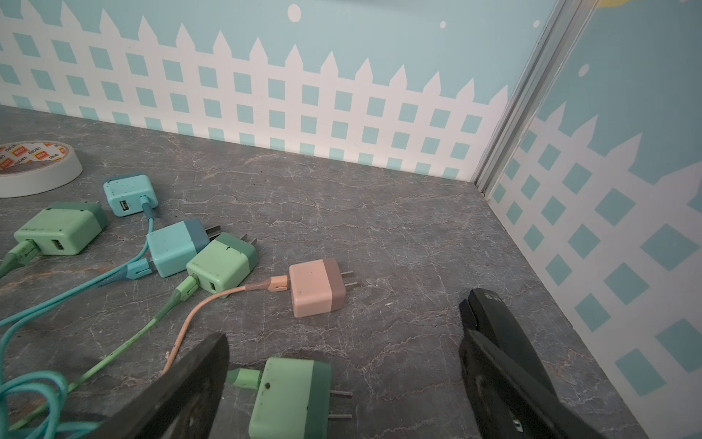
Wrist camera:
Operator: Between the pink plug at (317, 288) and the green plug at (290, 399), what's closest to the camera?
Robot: Closer: the green plug
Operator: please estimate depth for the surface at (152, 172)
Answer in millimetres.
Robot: The depth is 350 millimetres.
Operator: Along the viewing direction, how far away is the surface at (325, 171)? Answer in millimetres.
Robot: It's roughly 427 millimetres from the lens.
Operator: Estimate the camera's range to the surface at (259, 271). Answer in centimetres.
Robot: The depth is 25.2 centimetres.
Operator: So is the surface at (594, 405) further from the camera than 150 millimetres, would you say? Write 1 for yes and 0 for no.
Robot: 1
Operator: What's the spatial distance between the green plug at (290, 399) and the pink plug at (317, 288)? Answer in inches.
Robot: Roughly 3.0 inches in a straight line.
